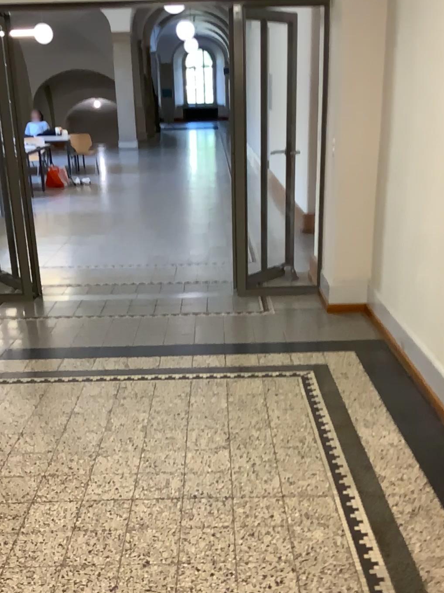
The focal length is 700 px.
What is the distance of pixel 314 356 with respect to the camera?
4.27 meters

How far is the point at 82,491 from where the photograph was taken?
282 centimetres

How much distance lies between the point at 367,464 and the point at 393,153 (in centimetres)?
234

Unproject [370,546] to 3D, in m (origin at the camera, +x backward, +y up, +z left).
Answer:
(-2.43, -0.88, -0.52)

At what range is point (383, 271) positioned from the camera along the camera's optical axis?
477cm

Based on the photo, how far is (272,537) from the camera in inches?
98.6

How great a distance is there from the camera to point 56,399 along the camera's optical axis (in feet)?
12.2

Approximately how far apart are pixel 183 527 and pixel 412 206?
2.34 meters

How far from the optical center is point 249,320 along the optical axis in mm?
4901

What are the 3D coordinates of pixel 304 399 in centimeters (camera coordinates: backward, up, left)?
(-367, -55, -44)

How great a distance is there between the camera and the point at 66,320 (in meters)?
4.92

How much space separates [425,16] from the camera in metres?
3.76

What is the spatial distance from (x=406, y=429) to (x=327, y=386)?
2.05ft

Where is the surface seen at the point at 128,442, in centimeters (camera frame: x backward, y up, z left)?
(-323, -68, 44)

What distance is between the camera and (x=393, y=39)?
454 centimetres
